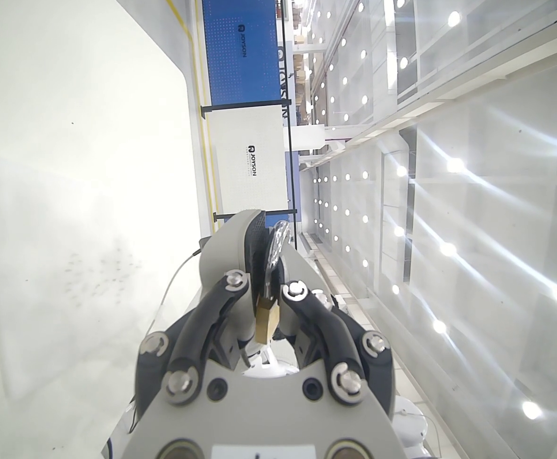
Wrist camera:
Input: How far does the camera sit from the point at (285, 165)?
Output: roughly 2.99 m
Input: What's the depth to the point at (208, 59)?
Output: roughly 2.66 m
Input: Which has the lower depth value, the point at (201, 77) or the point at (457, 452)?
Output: the point at (201, 77)
